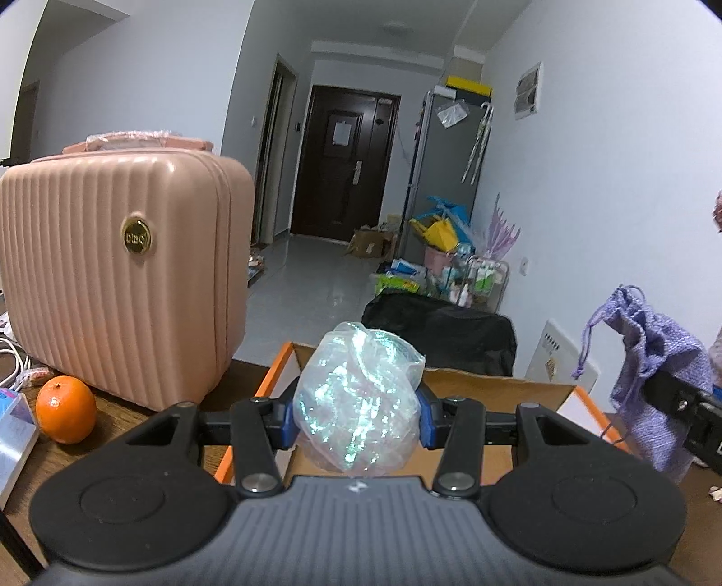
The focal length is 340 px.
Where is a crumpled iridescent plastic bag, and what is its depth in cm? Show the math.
Position in the image: (359, 397)
Endpoints: (294, 394), (419, 404)
Span in the image = sqrt((419 - 294)^2 + (404 - 394)^2) = 125 px
Actual span: about 4.5 cm
Depth = focal length * actual span / span in the image = 340 * 4.5 / 125 = 12.2 cm
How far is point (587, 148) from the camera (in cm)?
103.5
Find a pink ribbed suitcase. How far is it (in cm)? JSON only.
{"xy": [118, 280], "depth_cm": 21.3}
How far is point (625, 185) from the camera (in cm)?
80.9
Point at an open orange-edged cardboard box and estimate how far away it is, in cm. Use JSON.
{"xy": [488, 383], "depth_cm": 32.8}
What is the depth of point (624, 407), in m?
0.139
